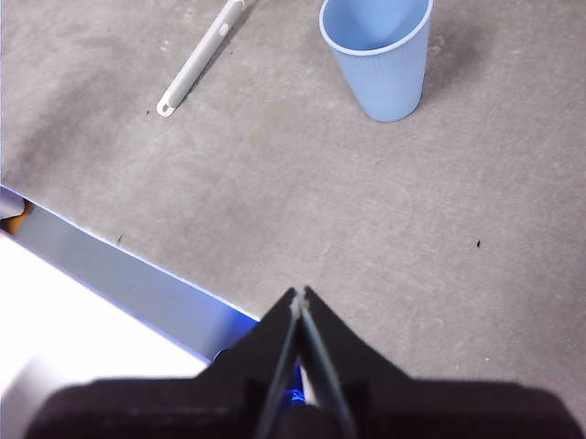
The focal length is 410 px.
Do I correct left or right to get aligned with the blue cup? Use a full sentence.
In the photo, the blue cup is found to the right of the gripper.

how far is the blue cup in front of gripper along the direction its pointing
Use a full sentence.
Along the gripper's pointing direction, the blue cup lies ahead of the fingertips by 279mm.

